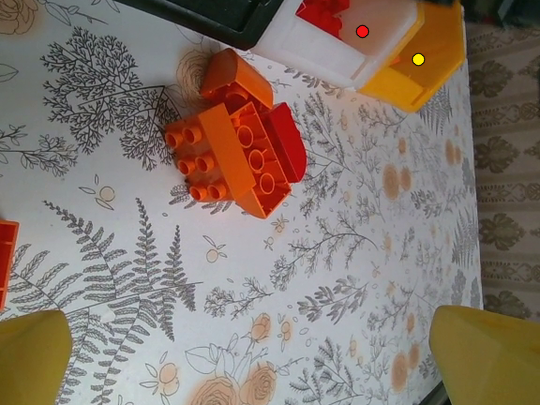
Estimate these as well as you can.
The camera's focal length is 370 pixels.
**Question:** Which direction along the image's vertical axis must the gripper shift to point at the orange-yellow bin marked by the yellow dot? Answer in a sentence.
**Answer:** In my own camera frame, to point at the orange-yellow bin marked by the yellow dot I have to go up.

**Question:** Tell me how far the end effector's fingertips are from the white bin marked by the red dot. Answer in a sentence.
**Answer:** Distance from the claw tips to the white bin marked by the red dot is estimated at 26.0 cm.

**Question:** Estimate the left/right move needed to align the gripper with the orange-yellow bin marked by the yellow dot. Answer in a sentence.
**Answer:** The lateral move that lines the hand up with the orange-yellow bin marked by the yellow dot is 17.5 cm right.

